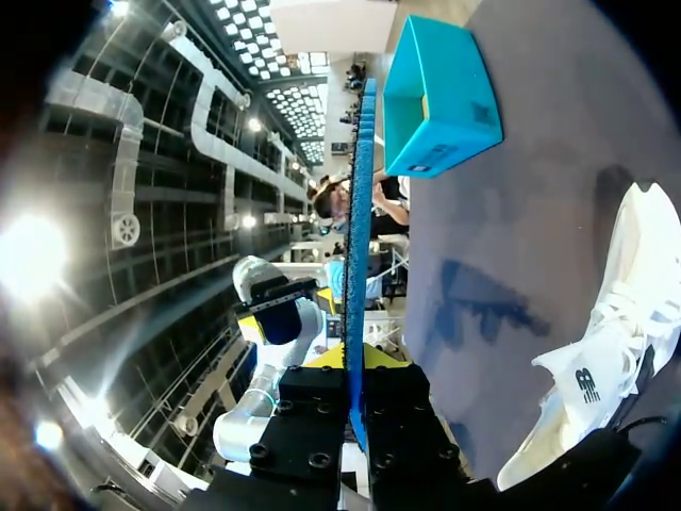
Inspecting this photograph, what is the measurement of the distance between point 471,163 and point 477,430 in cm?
55.1

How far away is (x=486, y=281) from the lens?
36.4 centimetres

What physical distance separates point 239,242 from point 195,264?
1940 millimetres

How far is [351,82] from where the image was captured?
559.3 cm

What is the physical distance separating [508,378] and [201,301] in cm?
603.8

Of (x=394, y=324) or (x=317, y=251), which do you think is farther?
(x=317, y=251)

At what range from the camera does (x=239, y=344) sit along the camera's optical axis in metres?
5.935

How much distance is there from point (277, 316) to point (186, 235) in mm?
5861

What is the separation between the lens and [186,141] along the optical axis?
12.145 feet

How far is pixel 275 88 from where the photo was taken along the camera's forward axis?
5712mm

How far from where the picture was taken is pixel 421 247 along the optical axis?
0.734 metres

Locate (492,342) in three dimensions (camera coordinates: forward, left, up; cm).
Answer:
(33.0, -24.6, -14.5)

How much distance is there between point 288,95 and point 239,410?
28.216 ft

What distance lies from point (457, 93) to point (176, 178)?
588.6cm

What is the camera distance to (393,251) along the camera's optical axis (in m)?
2.751

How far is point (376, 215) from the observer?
147.7 centimetres

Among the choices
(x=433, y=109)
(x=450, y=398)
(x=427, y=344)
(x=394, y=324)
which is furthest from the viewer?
(x=394, y=324)

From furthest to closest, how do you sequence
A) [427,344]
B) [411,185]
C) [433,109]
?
[411,185], [427,344], [433,109]

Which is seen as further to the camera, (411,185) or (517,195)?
(411,185)

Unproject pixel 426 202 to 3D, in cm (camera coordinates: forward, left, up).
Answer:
(67.9, -22.8, 18.9)

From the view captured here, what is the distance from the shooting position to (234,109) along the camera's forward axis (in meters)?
5.044

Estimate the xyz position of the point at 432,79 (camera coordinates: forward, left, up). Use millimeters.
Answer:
(248, -121, 285)

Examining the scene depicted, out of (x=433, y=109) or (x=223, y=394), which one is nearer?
(x=433, y=109)
